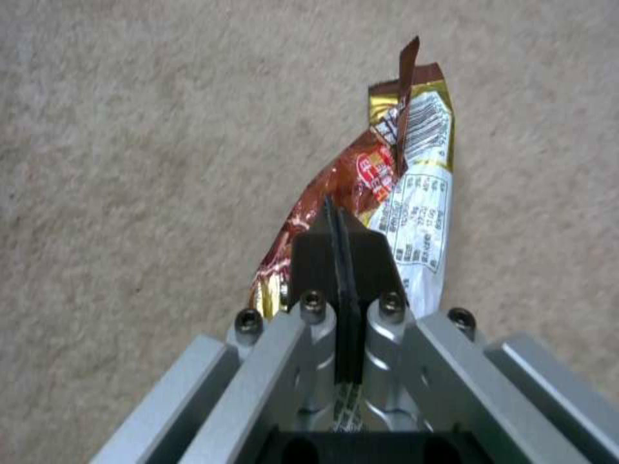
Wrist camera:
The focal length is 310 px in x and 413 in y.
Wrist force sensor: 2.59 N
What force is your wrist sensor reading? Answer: 2.59 N
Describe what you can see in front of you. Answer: My gripper is pointing at a shiny brown, gold and white food wrapper with printing on it, lying on a beige carpet-like surface.
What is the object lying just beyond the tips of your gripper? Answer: A crumpled snack wrapper
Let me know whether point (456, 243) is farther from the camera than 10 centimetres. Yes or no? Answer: Yes.
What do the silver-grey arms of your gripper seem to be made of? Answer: They seem to be made of metal.
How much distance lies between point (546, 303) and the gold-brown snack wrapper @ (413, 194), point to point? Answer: 8.1 centimetres.
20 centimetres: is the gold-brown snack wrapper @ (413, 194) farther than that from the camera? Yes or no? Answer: No.
